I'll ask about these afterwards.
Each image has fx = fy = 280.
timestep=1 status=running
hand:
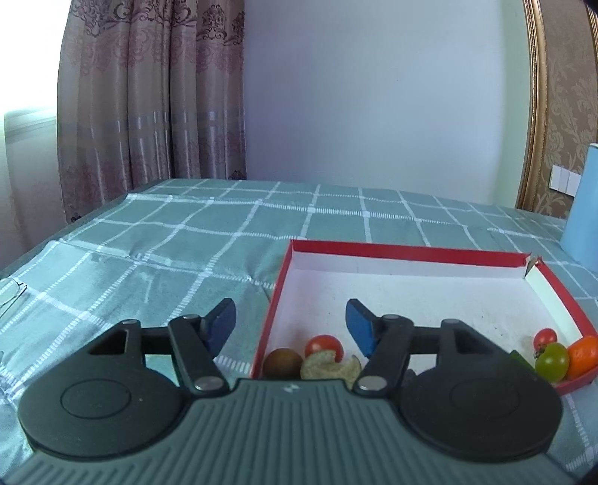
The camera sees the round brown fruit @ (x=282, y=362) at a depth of 15.4 cm.
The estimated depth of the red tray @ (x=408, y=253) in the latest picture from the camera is 28.4 cm.
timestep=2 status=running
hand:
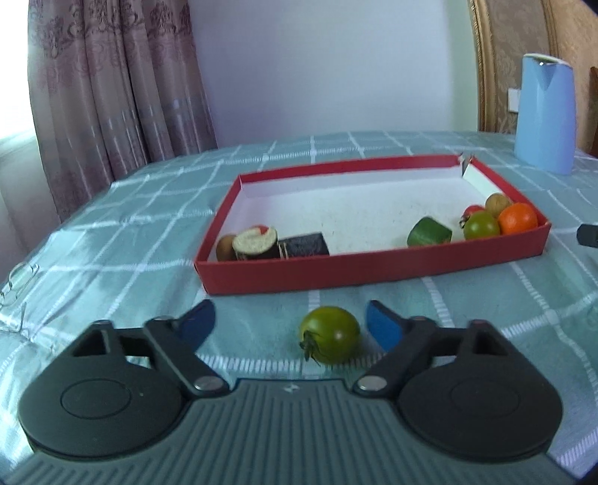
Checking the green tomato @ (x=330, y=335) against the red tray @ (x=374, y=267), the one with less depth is the green tomato.
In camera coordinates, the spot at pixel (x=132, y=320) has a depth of 19.4 cm.
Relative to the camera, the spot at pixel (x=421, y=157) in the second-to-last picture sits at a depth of 98.0 cm.
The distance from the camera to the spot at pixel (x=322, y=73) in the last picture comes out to 101.4 cm.
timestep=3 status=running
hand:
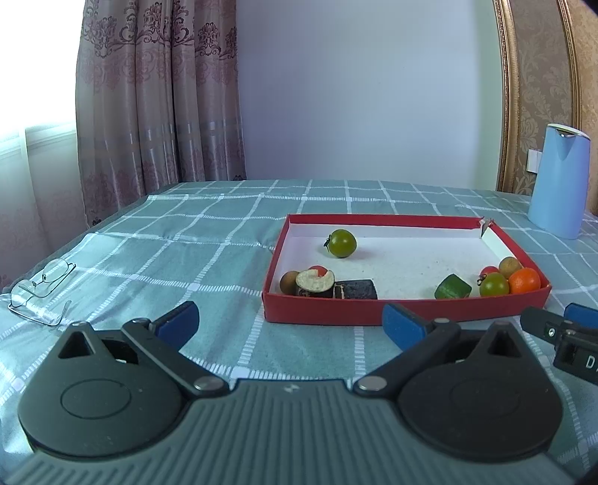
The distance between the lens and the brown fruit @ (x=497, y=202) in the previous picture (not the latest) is 23.2 cm.
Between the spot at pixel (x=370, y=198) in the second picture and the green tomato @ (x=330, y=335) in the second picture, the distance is 21.1 cm.
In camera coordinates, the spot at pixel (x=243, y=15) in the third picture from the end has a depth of 98.7 cm.
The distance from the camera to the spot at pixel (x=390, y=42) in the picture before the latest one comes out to 85.3 cm.
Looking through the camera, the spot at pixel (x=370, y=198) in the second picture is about 31.4 cm away.
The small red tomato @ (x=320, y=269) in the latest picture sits 26.5 cm from the camera.
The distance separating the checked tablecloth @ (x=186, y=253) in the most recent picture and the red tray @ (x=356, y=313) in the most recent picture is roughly 25.0 cm.
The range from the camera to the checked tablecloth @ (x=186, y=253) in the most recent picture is 36.9 cm.
